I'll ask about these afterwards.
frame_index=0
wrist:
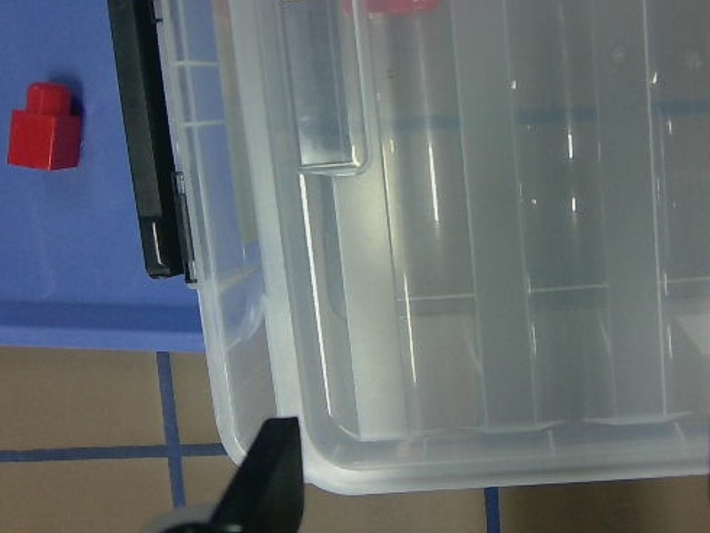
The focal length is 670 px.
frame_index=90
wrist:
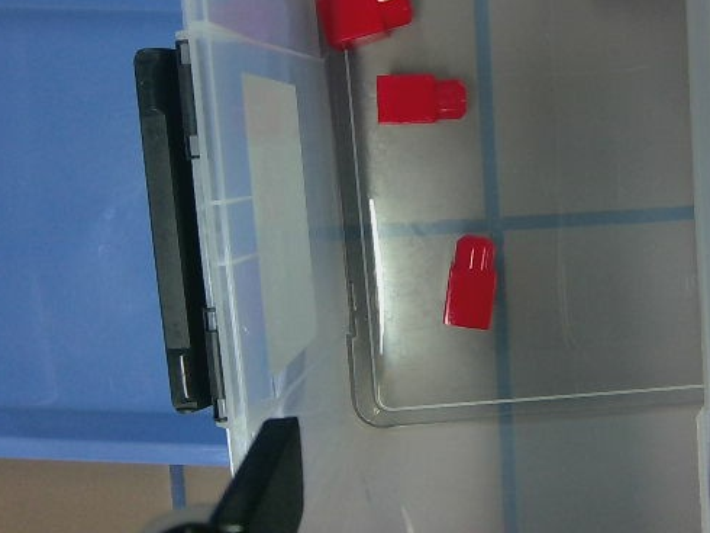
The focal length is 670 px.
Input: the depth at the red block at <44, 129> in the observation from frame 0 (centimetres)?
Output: 45.0cm
